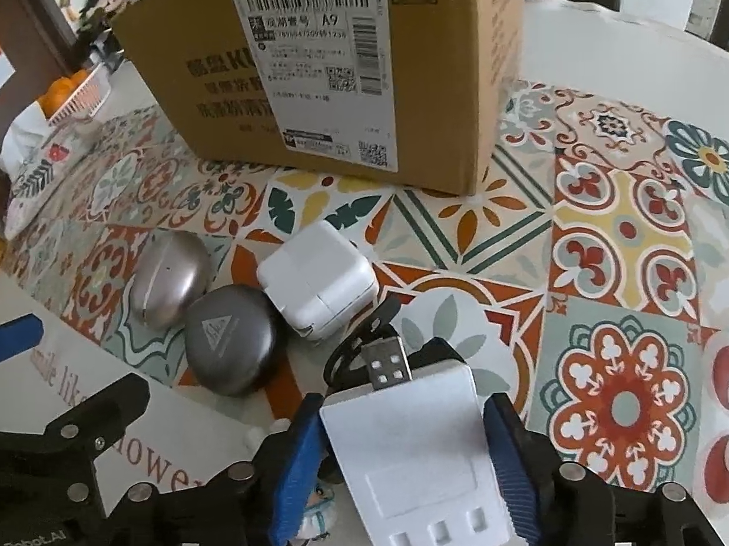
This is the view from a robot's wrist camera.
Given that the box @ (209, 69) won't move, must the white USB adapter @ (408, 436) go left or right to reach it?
left

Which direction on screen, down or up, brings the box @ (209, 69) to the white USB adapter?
down

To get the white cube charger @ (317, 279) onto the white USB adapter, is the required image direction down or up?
down

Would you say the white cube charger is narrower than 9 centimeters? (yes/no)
Yes.

